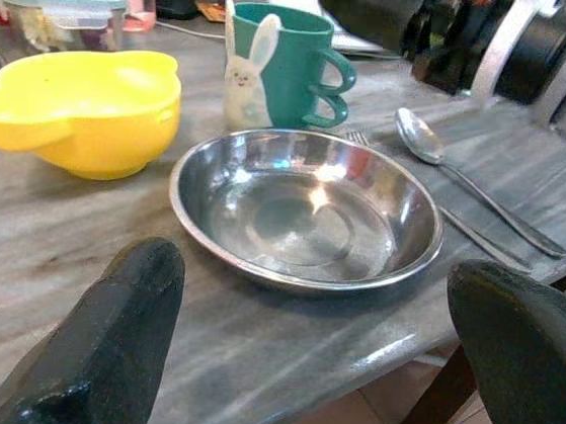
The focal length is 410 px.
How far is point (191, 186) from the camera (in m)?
0.245
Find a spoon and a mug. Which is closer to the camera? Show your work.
Spoon: at (421, 141), depth ≈ 37.2 cm
Mug: at (279, 51), depth ≈ 27.7 cm
Compare the depths: 27.7 < 37.2
Closer: mug
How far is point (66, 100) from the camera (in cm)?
27.8
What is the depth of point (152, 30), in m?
0.534
